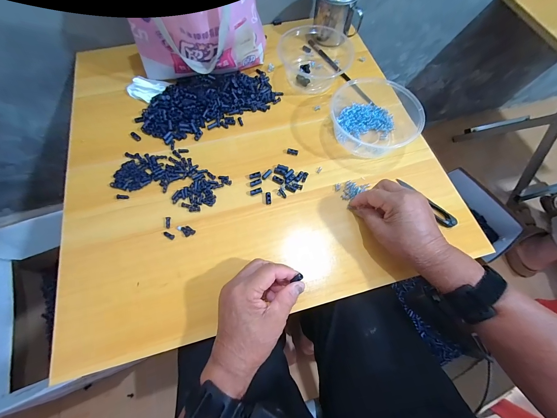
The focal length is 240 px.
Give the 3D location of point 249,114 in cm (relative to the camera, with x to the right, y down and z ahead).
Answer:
(-5.4, -17.3, 44.3)

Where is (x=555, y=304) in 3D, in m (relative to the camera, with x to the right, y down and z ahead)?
(0.806, 0.279, 0.705)

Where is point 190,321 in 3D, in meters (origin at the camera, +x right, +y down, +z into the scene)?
(-0.111, 0.141, 0.304)

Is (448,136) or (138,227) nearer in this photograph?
(138,227)

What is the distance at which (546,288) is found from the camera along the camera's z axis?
0.807m

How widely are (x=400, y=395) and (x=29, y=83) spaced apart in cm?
92.4

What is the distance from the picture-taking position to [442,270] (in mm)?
269

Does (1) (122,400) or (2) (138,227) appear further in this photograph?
(1) (122,400)

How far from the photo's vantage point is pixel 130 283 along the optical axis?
321 millimetres

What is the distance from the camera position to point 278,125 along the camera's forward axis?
435mm

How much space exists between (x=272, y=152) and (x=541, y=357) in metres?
0.388

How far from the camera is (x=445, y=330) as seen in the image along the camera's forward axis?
0.971ft

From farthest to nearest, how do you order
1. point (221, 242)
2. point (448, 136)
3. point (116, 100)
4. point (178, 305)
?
point (448, 136), point (116, 100), point (221, 242), point (178, 305)

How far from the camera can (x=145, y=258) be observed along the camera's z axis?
33.5cm

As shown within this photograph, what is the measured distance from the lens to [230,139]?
1.382 ft

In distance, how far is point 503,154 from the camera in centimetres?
103.6

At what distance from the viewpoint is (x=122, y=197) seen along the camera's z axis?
372 mm

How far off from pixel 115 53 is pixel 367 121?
1.757 feet

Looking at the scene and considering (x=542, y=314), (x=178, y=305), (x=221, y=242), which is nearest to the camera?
(x=542, y=314)

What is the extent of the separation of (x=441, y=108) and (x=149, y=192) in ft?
3.543

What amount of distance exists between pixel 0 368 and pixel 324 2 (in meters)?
1.046

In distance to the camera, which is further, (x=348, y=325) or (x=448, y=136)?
(x=448, y=136)

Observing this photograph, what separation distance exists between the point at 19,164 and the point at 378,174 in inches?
38.72
